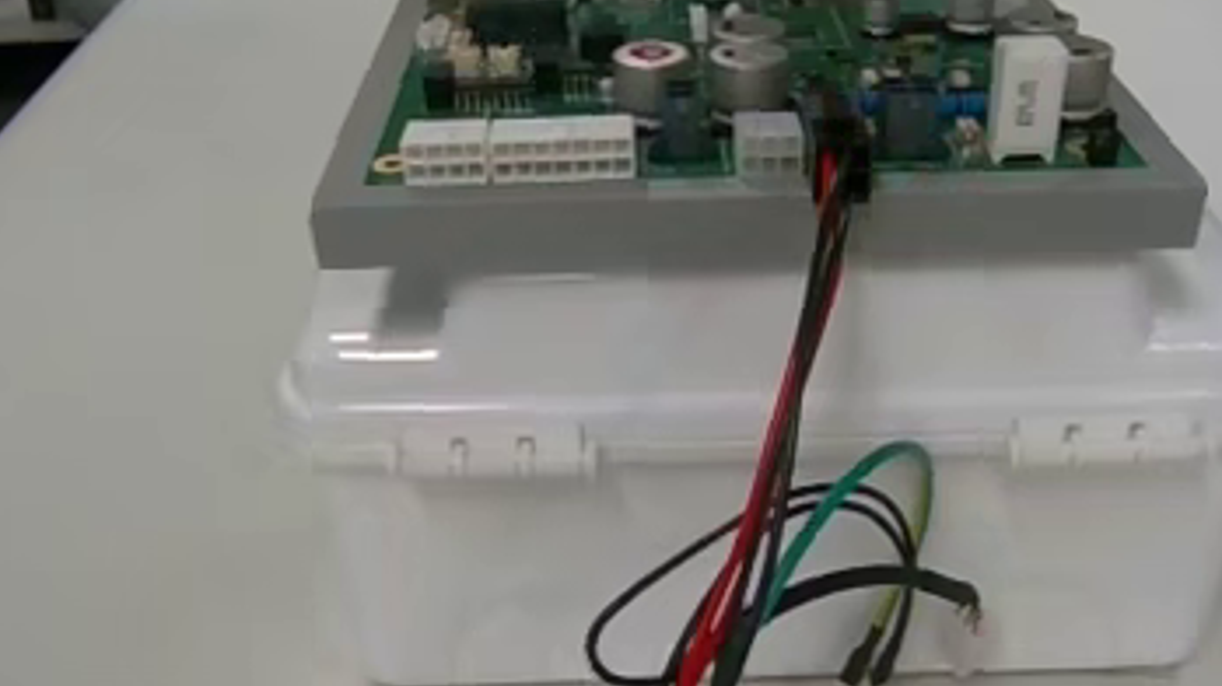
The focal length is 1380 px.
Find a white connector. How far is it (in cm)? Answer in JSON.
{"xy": [565, 148], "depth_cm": 29.9}
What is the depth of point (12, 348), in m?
0.548
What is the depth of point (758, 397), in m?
0.326
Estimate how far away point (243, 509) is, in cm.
46.1
